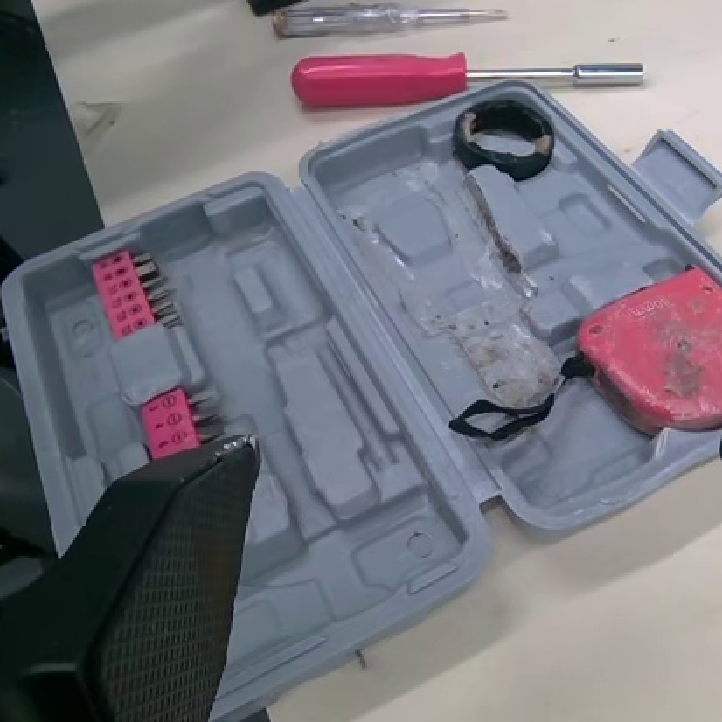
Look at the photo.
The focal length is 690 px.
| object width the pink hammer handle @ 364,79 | 2 cm |
